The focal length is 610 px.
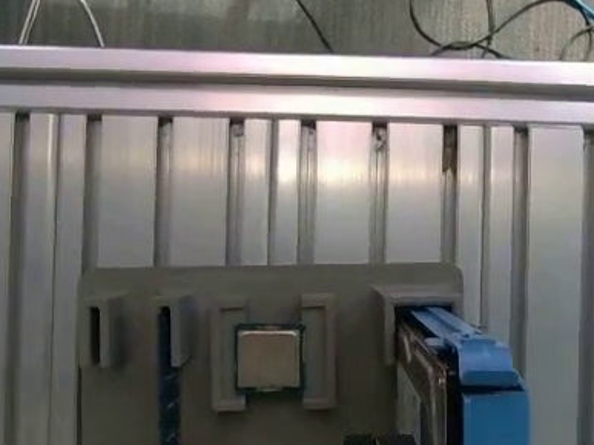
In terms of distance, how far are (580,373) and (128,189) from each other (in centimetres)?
27.6

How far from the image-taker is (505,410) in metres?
0.175

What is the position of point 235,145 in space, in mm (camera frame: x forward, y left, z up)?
(350, 34, 44)

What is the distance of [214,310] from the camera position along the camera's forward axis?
322mm

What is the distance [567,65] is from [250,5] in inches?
37.60

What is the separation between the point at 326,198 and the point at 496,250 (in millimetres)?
100

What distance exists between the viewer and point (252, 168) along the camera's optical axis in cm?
34.2

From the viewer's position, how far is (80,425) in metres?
0.343

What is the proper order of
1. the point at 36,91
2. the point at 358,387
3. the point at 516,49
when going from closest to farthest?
the point at 358,387 → the point at 36,91 → the point at 516,49

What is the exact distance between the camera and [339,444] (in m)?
0.324

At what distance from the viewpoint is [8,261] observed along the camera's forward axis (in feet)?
1.137

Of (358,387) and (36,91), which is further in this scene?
(36,91)

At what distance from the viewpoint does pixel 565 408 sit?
0.330m

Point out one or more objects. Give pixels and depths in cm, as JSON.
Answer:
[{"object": "small square silver chip", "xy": [267, 355], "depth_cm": 31.7}, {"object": "disk", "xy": [427, 375], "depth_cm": 20.4}]

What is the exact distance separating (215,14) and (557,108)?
0.977 metres

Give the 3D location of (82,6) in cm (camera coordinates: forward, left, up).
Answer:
(121.2, 41.6, 42.0)

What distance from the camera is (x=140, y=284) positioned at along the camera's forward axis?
0.334 m

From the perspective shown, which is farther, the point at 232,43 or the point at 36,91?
the point at 232,43
